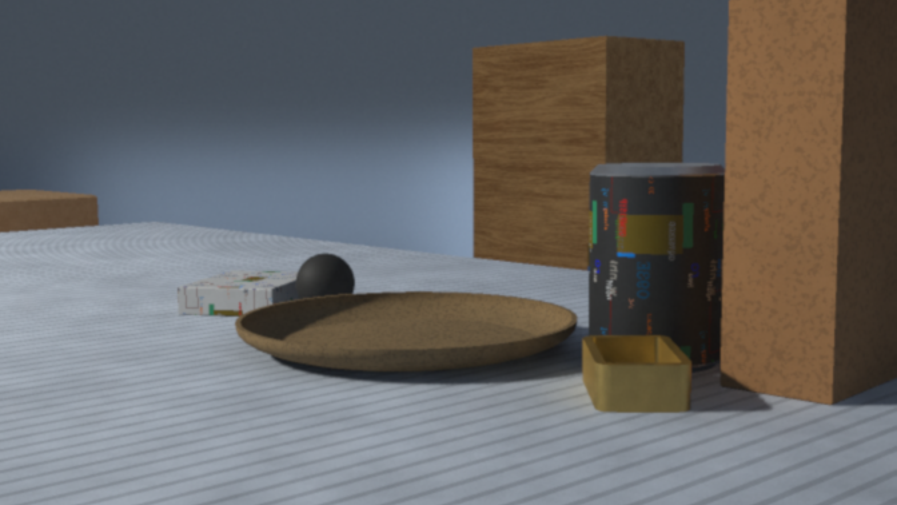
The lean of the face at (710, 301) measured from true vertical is 0 degrees.
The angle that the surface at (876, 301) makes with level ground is 90 degrees.
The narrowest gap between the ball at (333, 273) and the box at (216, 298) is 8 mm.
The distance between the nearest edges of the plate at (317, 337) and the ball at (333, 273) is 23 mm.
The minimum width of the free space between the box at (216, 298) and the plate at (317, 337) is 44 mm.
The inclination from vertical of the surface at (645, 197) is 0 degrees.
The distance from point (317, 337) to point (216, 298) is 133 mm.
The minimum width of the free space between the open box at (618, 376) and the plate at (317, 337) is 28 mm.
